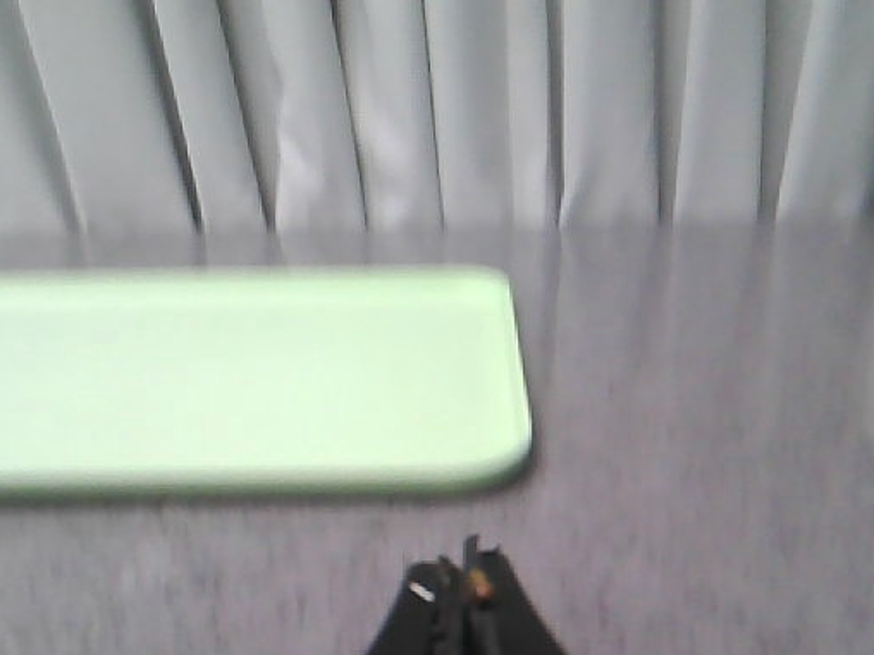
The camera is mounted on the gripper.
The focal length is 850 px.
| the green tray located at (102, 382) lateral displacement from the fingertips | left: 0.179 metres |
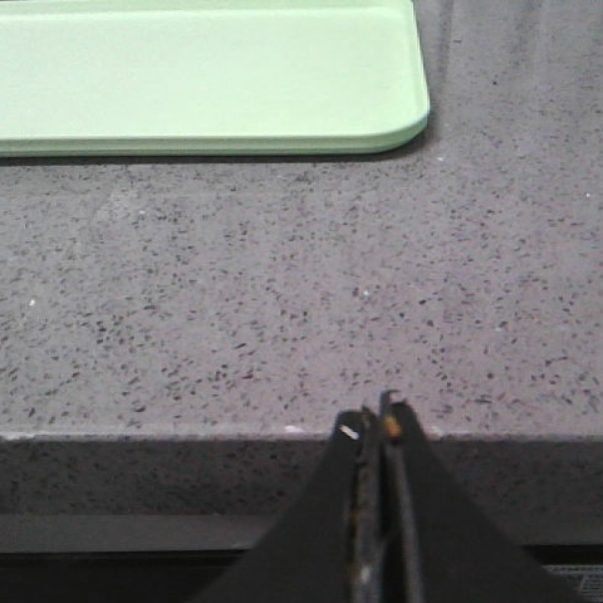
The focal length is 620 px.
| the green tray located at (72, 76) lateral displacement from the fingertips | left: 0.186 metres |
